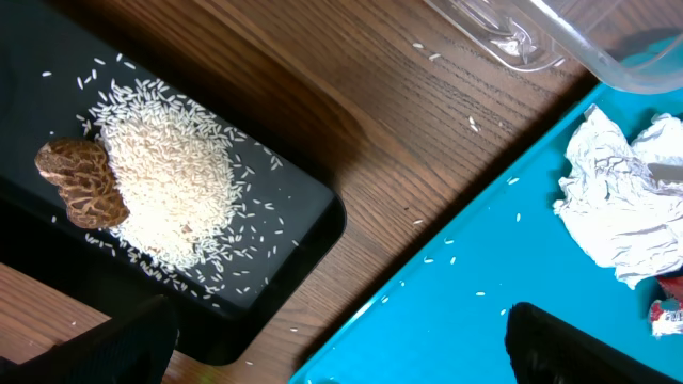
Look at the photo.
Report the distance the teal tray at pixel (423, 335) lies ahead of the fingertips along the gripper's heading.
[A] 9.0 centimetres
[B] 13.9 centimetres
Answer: B
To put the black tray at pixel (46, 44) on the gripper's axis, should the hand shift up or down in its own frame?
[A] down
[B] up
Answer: B
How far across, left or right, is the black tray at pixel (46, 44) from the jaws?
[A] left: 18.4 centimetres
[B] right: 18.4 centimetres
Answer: A
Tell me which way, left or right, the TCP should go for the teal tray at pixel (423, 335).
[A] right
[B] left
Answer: A
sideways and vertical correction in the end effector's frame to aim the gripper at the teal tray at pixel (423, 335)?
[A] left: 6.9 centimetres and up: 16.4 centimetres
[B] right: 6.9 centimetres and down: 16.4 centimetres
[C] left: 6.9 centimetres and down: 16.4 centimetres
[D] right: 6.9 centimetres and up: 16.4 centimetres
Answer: B
